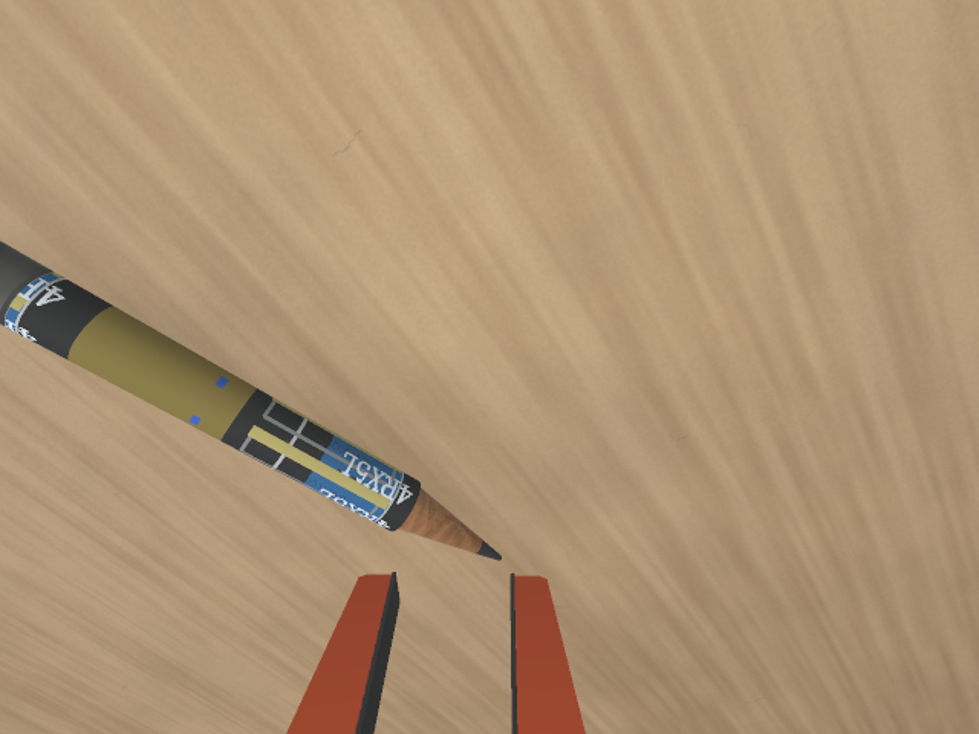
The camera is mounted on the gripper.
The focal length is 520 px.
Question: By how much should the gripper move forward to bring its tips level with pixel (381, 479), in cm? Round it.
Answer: approximately 3 cm

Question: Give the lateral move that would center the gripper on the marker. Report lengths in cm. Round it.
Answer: 5 cm to the left

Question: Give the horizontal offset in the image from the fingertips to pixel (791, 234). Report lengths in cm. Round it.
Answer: 7 cm to the right

